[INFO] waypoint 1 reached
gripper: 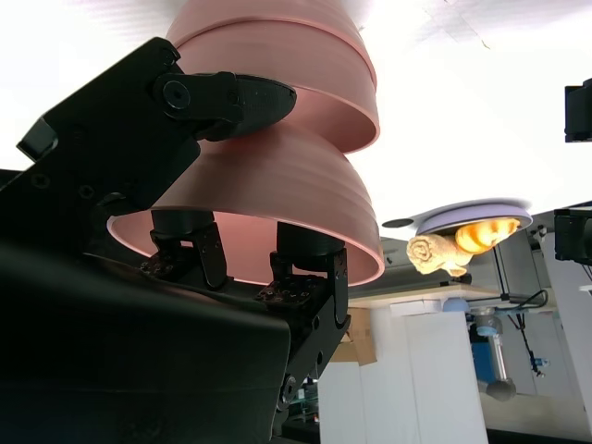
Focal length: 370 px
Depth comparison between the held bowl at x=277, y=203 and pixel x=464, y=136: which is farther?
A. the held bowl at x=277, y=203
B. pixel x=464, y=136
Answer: B
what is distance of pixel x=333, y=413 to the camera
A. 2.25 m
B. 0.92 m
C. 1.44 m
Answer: A
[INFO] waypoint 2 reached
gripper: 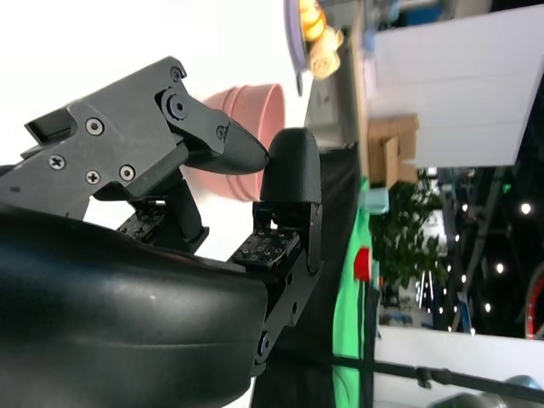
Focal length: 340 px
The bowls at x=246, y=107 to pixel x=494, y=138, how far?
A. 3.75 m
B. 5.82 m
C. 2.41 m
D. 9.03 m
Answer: C
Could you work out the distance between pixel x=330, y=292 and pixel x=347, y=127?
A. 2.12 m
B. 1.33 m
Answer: B
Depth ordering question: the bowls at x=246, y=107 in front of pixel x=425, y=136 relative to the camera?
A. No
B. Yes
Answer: B
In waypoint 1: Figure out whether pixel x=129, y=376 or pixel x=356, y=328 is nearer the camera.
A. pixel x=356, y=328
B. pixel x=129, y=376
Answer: B
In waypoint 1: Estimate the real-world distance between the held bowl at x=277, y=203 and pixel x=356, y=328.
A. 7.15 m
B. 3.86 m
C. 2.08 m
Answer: C
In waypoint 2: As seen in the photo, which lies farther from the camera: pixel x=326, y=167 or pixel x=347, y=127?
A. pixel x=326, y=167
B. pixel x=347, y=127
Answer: B
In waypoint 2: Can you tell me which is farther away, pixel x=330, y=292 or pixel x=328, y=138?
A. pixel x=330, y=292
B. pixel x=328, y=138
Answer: B
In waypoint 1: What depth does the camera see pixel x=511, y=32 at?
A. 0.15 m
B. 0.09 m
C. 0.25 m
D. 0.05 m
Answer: C
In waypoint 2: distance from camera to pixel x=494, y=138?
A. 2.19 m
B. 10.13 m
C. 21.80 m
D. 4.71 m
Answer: A
